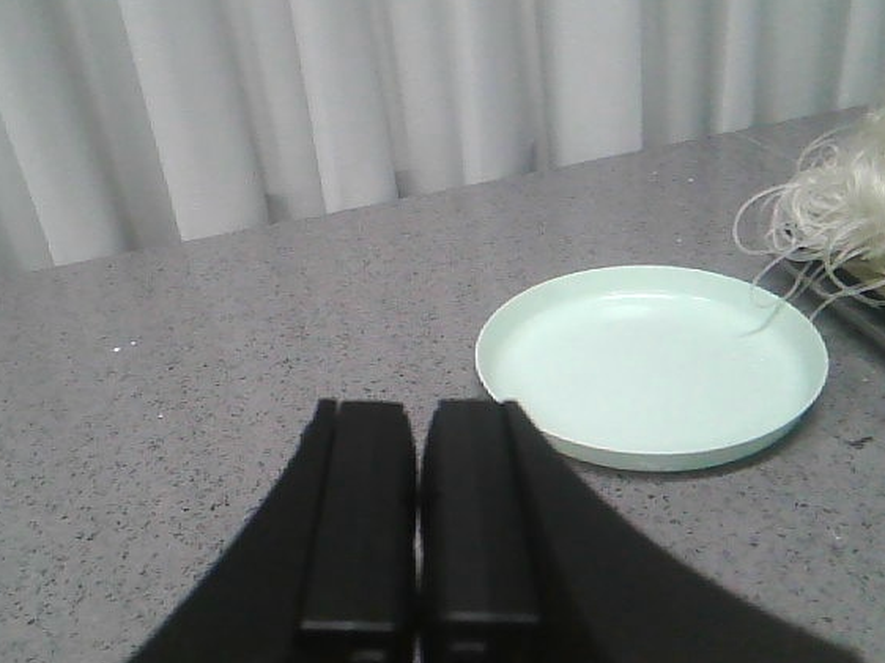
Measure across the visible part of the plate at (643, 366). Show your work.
Real size ~ 17.8 cm
Opposite edges: (477, 368), (827, 368)
Size in pixels = 827 - 477 = 350 px
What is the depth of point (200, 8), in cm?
65.0
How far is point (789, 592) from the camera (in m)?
0.30
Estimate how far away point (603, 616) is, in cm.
6.6
